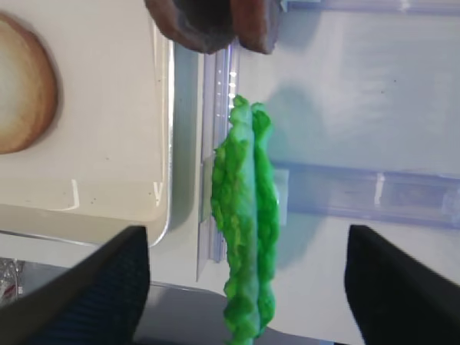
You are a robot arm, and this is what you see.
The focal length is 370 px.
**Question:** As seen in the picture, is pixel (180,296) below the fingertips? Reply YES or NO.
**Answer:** YES.

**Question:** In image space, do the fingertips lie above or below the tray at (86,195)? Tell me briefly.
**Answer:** The fingertips appear below the tray at (86,195) in the picture.

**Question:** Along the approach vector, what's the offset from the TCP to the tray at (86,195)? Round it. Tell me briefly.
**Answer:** 6 inches along the approach axis.

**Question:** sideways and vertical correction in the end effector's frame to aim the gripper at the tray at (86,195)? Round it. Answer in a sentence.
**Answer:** It's 4 inches to the left and 2 inches down in the gripper's frame.

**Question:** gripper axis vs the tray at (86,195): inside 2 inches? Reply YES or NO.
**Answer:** NO

